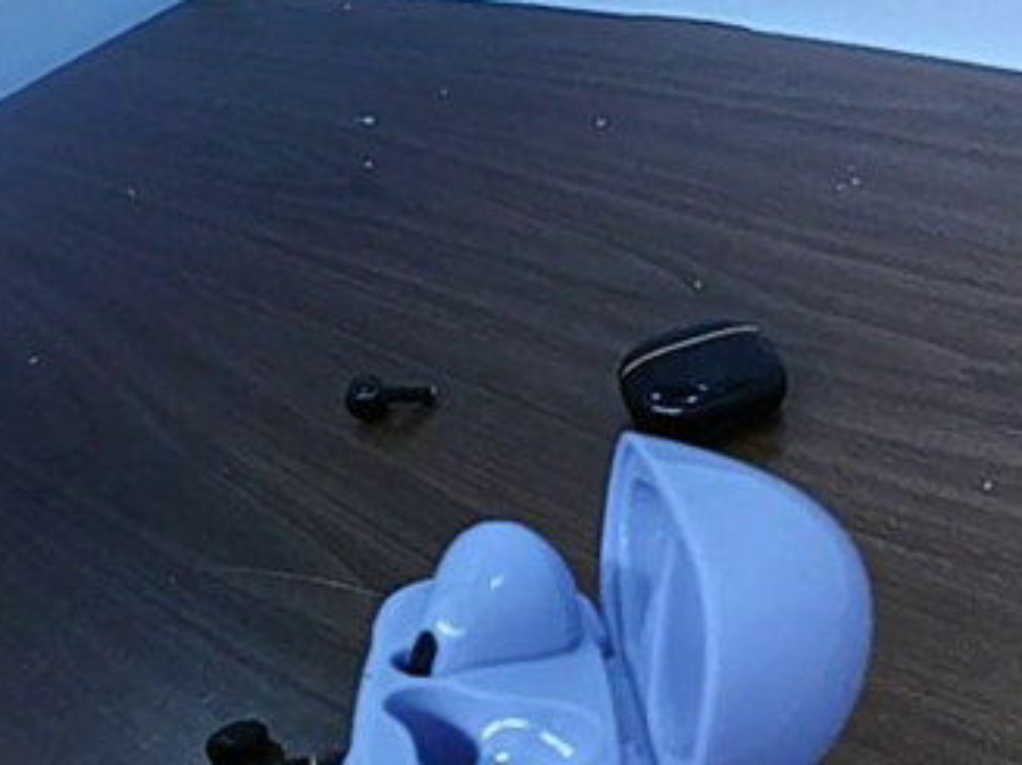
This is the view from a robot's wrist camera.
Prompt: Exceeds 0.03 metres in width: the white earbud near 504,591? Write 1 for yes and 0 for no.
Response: 0

